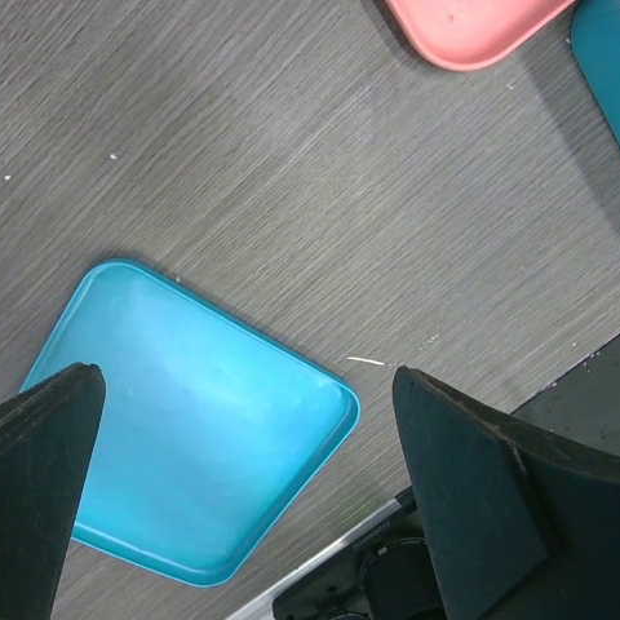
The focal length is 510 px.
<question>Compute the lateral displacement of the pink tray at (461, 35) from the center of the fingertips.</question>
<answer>4.1 in right</answer>
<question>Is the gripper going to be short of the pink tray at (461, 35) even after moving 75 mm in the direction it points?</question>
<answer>yes</answer>
